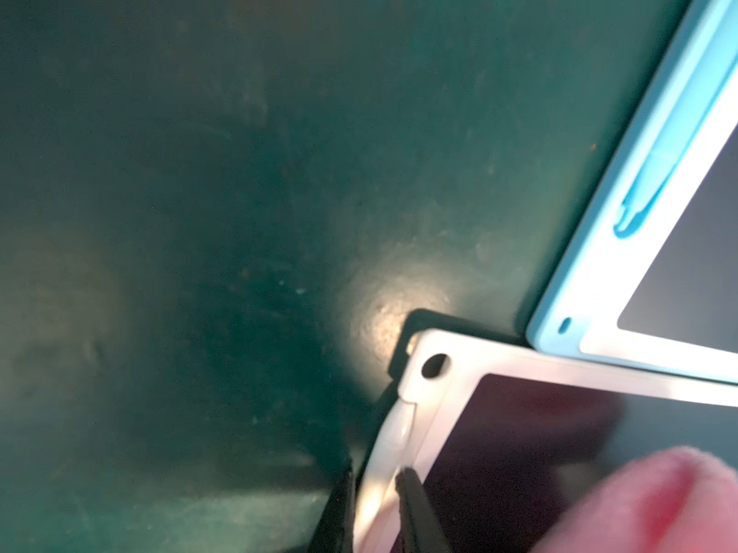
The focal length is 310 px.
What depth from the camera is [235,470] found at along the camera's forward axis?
83 millimetres

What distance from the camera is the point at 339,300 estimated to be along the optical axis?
0.069 metres

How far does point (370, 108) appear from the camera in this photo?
55 mm

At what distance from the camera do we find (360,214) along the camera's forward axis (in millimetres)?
62

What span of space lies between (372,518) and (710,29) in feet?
0.453

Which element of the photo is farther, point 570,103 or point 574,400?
point 574,400

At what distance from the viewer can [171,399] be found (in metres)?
0.071

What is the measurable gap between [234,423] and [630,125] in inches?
4.40

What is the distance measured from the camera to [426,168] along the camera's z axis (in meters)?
0.062

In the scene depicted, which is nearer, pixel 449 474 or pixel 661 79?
pixel 661 79

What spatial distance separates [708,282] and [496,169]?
80 mm

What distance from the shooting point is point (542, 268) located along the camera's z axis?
7.7 cm

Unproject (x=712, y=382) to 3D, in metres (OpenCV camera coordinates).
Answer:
(0.134, 0.039, 0.115)

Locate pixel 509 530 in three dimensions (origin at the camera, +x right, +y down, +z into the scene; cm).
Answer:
(5.4, 9.2, 11.7)

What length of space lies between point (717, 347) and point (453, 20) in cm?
13.3

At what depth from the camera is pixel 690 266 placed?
0.272ft

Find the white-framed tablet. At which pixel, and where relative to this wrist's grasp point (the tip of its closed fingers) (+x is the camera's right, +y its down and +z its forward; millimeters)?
[515, 431], offset (43, -5, 1)

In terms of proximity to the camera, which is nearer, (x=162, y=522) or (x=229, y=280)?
(x=229, y=280)
